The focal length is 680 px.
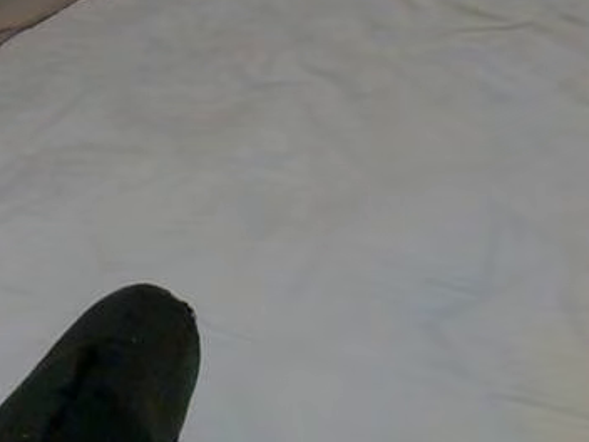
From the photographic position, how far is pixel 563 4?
67.4cm

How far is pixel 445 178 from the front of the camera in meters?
0.45

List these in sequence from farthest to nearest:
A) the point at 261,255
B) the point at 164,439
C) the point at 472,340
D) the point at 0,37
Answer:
the point at 0,37
the point at 261,255
the point at 472,340
the point at 164,439

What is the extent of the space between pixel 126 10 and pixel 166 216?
571 millimetres

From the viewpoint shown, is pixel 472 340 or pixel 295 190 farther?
pixel 295 190

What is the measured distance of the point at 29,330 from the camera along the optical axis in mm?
408

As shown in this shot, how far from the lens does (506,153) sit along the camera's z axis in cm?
45.6

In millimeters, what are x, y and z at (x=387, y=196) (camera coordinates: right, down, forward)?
(62, -15, 443)

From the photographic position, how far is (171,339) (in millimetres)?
90

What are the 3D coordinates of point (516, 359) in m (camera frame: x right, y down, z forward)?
(0.103, 0.064, 0.302)

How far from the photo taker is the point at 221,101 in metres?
0.64

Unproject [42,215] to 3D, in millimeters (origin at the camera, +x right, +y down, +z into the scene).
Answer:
(-184, -3, 520)

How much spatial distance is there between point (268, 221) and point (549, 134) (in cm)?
20.7

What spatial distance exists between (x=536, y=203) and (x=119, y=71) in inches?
20.38

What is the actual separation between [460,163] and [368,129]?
0.324ft

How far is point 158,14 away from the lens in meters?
0.92

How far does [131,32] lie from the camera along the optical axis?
0.88 m

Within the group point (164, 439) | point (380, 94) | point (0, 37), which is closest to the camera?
point (164, 439)

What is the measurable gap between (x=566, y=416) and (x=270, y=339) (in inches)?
6.06

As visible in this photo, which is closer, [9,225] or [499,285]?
[499,285]

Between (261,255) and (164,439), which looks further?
(261,255)

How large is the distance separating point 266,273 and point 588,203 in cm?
19.5

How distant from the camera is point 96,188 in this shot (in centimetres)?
53.9
